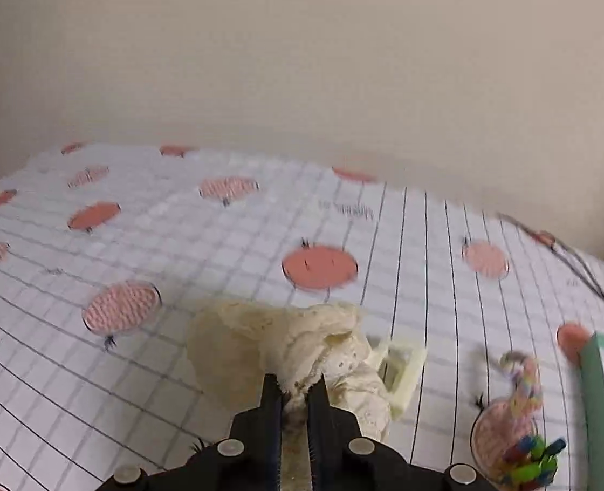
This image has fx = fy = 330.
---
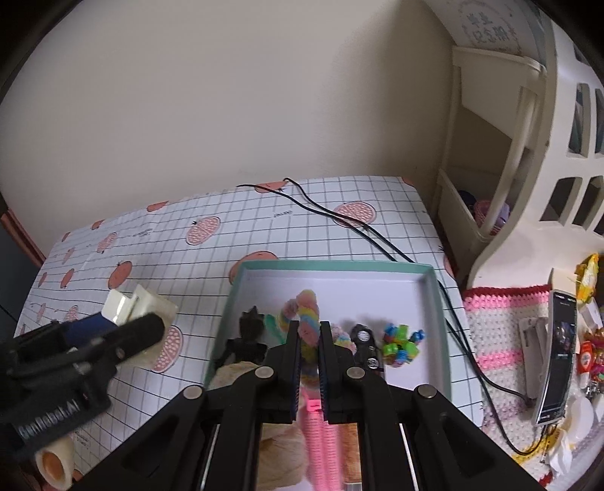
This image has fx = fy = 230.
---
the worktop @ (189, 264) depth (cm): 33.1
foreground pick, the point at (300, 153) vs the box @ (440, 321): box @ (440, 321)
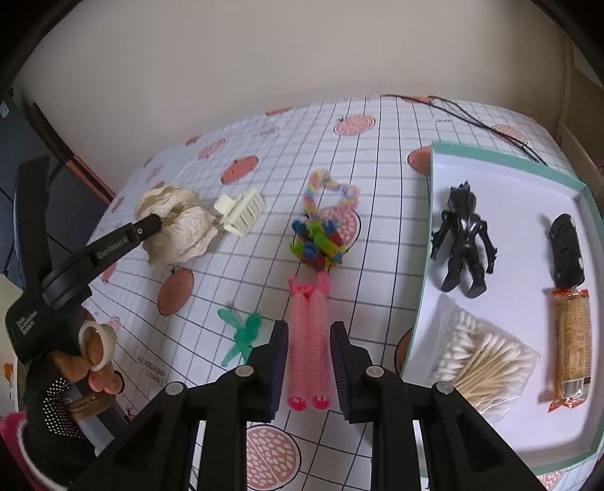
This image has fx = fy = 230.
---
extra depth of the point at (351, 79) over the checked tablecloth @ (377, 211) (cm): 13.5
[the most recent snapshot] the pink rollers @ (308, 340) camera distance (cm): 13.1
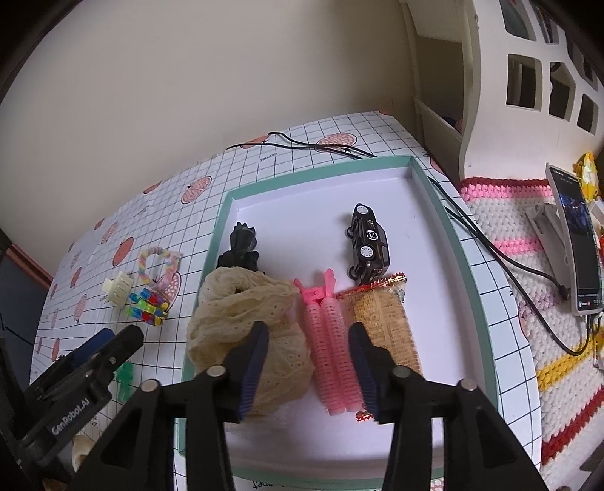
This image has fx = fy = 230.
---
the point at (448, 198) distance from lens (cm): 21.3
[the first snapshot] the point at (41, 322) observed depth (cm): 22.1
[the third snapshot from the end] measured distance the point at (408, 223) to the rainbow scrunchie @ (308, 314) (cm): 27.7
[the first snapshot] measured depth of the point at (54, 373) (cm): 18.6
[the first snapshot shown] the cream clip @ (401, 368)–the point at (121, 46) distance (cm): 67.2
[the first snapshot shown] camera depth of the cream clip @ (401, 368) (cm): 18.7
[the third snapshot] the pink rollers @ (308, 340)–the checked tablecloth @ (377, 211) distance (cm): 14.5
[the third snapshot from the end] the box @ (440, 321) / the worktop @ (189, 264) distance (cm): 34.8
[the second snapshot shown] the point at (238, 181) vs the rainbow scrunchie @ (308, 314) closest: rainbow scrunchie @ (308, 314)
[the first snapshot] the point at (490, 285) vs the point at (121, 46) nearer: point at (490, 285)
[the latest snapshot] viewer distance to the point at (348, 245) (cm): 21.3
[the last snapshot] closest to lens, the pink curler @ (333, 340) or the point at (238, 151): pink curler @ (333, 340)
